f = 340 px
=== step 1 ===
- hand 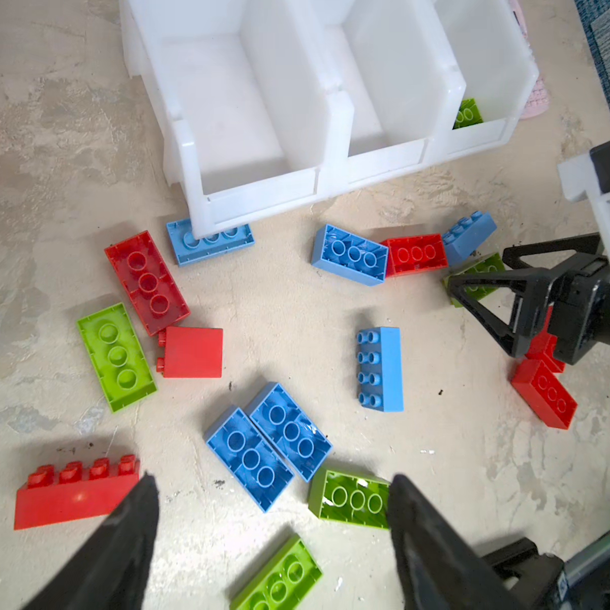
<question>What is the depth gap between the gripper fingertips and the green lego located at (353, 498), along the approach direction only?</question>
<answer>4.4 inches</answer>
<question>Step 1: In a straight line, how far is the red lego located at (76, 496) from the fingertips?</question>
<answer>6.4 inches</answer>
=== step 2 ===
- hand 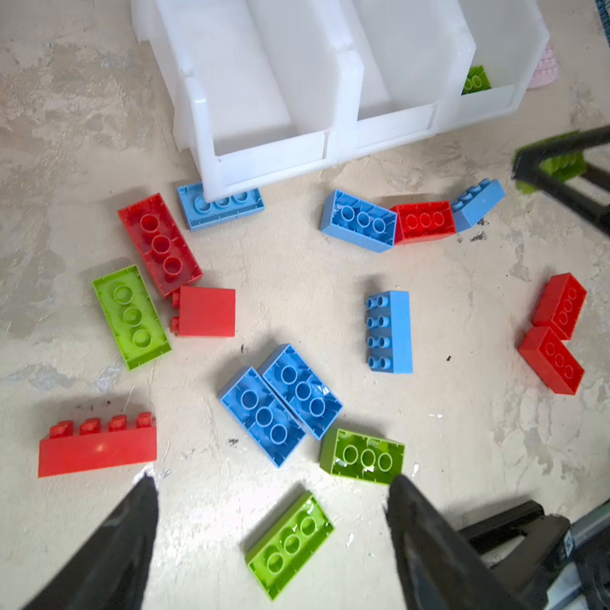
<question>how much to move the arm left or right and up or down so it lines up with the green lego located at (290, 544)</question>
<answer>right 0.6 inches, down 7.2 inches</answer>
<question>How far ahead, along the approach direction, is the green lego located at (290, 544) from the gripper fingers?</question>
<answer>3.5 inches</answer>
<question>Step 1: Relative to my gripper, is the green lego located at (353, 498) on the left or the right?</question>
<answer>right</answer>
